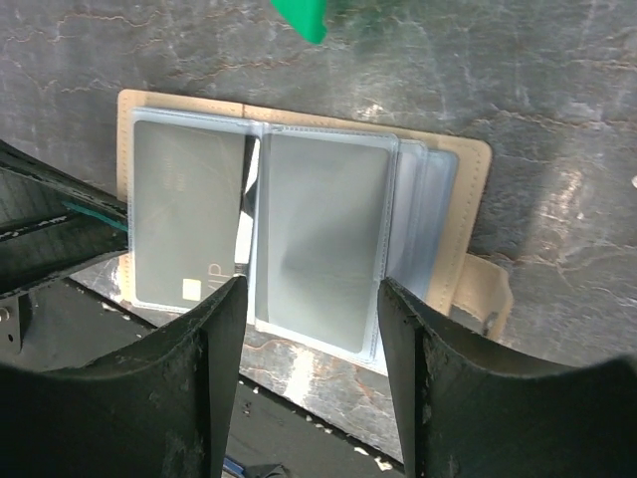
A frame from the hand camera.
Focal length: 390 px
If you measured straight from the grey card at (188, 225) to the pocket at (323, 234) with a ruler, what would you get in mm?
62 mm or so.
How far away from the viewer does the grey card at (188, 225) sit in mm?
Maybe 174 mm.
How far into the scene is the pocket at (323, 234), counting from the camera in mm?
158 mm or so.
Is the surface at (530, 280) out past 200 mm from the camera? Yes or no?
No.
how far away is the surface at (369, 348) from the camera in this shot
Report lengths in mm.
About 165 mm from the camera.
